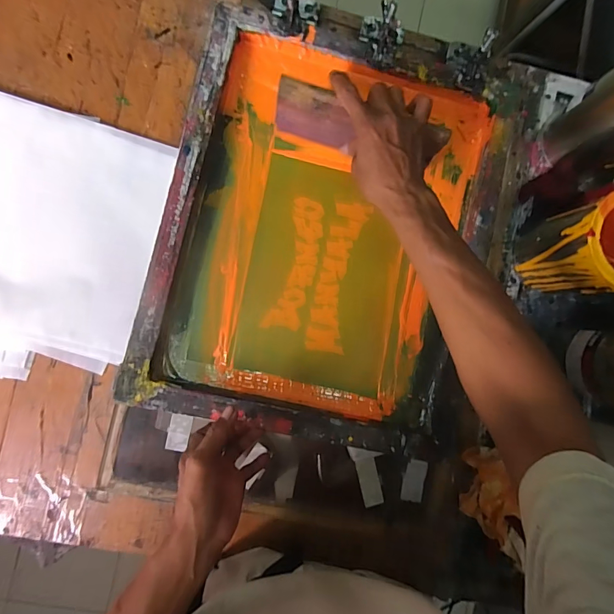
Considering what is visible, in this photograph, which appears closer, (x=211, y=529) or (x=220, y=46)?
(x=211, y=529)

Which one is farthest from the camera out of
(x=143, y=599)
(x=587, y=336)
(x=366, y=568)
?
(x=366, y=568)

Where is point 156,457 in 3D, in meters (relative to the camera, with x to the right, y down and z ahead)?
(-0.191, 0.193, 0.506)

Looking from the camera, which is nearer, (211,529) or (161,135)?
(211,529)

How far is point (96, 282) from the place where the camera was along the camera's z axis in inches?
19.76

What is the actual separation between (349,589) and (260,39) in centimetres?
61.4

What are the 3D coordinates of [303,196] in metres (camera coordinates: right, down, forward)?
(-0.003, -0.143, 0.503)

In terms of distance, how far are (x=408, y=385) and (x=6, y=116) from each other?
1.954 ft

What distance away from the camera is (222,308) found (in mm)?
496

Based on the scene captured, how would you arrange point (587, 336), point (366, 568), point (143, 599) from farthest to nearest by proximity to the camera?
point (366, 568), point (587, 336), point (143, 599)

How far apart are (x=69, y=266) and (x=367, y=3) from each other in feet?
4.337

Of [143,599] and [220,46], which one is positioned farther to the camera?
[220,46]

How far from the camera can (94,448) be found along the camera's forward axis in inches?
19.64

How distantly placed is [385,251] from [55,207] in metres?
0.414

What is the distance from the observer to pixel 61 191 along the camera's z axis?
1.620 ft

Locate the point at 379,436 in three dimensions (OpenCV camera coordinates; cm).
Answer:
(8.9, 15.8, 46.7)

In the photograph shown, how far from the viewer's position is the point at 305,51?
49.2cm

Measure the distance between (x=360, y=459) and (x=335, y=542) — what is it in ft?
0.359

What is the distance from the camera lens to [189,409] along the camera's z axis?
459 millimetres

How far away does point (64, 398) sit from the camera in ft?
1.636

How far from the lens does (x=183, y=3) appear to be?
509 mm

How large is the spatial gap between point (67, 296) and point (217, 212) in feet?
0.692

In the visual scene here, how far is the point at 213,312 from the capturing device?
49.6 cm
